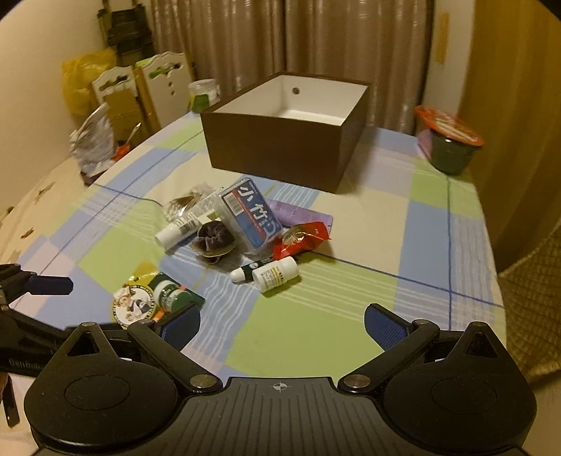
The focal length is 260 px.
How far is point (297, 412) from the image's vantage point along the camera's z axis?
0.047 meters

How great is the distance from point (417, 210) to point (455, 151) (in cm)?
16.6

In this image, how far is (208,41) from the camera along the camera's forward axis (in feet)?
4.116

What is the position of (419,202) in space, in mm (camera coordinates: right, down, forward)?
(230, -66, 386)

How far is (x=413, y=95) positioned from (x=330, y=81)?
0.877 metres

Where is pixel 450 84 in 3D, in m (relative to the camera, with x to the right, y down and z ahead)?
(0.504, -0.468, 0.548)

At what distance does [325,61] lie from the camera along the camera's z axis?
1.191 metres

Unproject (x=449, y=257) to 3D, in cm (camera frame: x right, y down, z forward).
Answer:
(23.2, 2.1, 30.5)

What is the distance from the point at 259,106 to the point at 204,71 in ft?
4.293

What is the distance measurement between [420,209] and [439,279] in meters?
0.135

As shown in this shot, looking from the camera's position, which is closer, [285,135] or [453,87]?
[285,135]

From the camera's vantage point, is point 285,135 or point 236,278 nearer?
point 236,278

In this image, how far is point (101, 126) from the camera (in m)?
0.938

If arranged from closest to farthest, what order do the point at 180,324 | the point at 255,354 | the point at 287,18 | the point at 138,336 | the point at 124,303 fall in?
the point at 138,336 → the point at 180,324 → the point at 255,354 → the point at 124,303 → the point at 287,18

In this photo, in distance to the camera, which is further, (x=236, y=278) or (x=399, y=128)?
(x=399, y=128)

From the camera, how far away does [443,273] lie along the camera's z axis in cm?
28.9

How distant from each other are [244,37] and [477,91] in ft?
4.389

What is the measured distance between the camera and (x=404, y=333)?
8.7cm

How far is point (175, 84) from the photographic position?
107.8 centimetres

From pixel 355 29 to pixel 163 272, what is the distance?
57.31 inches

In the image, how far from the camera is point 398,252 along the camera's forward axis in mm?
317

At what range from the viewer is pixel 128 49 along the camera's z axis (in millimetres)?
1254

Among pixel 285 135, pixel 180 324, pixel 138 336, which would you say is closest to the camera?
pixel 138 336
